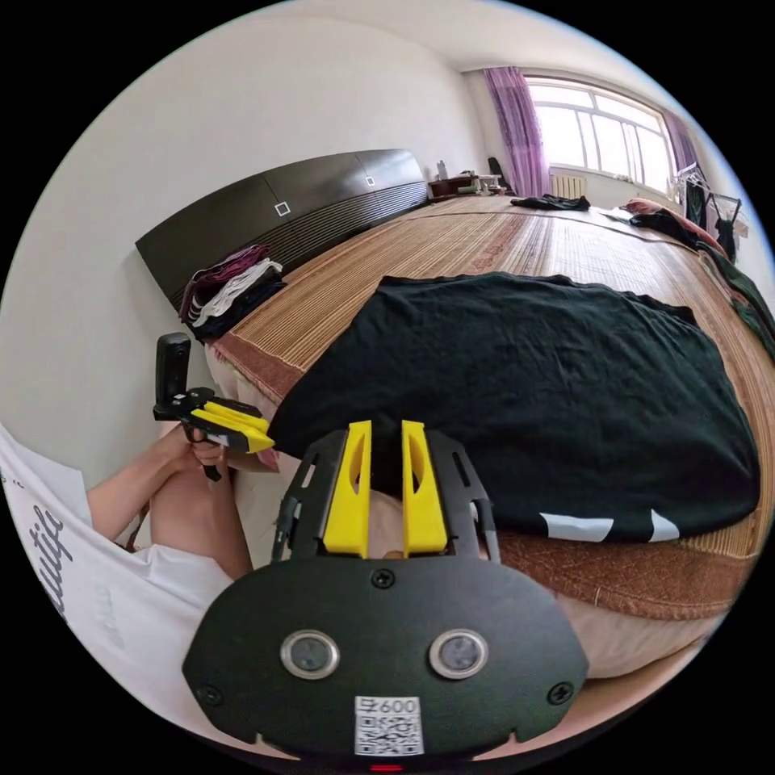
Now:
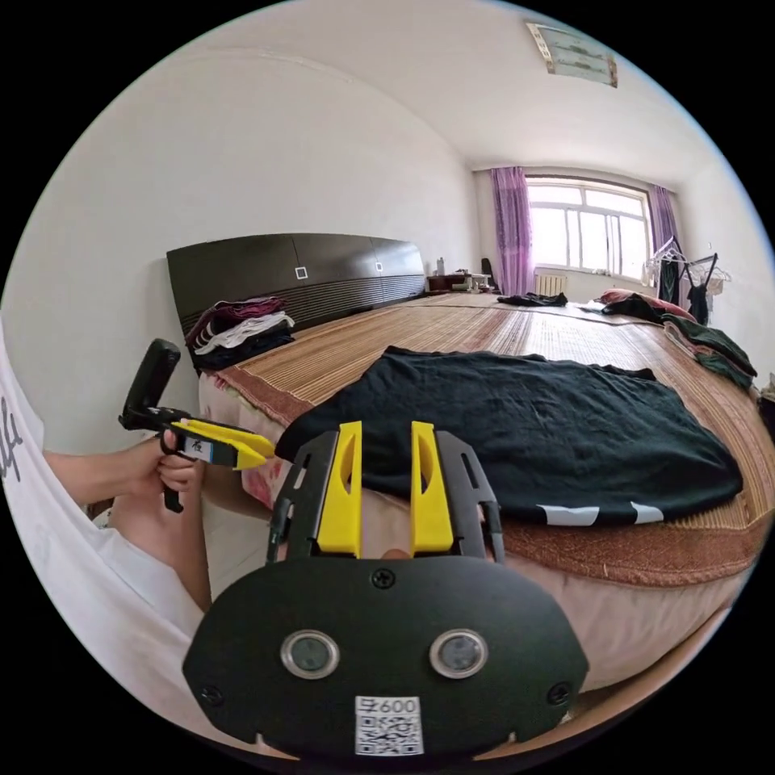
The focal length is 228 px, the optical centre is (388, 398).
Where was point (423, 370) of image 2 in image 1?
[422, 305]
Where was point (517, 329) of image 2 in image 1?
[536, 240]
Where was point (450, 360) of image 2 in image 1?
[455, 288]
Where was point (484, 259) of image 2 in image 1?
[491, 158]
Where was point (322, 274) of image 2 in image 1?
[307, 204]
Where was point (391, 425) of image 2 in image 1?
[382, 394]
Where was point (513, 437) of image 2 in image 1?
[527, 406]
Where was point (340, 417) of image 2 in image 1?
[329, 388]
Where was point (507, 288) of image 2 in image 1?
[521, 189]
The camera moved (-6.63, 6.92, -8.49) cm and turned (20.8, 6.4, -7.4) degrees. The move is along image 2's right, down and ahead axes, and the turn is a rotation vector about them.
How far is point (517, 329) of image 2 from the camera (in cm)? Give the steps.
Match in image 1: (536, 240)
Lens distortion: too large to triangulate
Depth ~ 102.2 cm
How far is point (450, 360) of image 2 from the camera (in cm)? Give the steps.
Match in image 1: (455, 288)
Lens distortion: too large to triangulate
Depth ~ 69.7 cm
